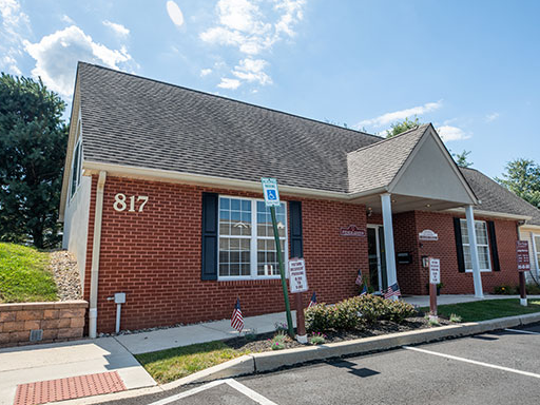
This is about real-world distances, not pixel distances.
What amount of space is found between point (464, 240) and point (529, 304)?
3839mm

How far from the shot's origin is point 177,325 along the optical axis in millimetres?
7884

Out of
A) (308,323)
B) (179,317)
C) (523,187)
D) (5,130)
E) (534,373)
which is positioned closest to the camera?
(534,373)

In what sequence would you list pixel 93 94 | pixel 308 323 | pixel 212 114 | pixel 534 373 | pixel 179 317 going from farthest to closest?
pixel 212 114
pixel 93 94
pixel 179 317
pixel 308 323
pixel 534 373

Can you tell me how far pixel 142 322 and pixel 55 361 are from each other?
2.24 meters

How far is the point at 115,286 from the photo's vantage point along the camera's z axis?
24.1 feet

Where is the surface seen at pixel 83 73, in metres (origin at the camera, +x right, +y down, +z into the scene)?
(-5.72, -3.97, 11.00)

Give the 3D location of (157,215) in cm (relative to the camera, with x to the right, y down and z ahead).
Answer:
(-253, 30, 805)

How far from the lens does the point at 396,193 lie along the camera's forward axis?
9.97 meters

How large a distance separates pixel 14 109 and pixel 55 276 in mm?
19044

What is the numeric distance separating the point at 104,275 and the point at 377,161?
8.48m

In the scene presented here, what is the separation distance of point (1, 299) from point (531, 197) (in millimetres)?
42525

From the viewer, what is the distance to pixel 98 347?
20.2 ft

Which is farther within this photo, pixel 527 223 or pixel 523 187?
pixel 523 187

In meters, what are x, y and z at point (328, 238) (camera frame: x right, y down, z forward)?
(1.75, 1.08, 10.56)

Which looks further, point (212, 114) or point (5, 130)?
point (5, 130)

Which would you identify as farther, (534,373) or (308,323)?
(308,323)

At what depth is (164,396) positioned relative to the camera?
162 inches

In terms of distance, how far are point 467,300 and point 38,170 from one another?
23.1m

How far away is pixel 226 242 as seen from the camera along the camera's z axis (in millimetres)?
8919

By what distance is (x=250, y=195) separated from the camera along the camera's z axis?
9.42 metres

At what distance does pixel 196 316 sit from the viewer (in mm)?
8167

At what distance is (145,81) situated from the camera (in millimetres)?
12296
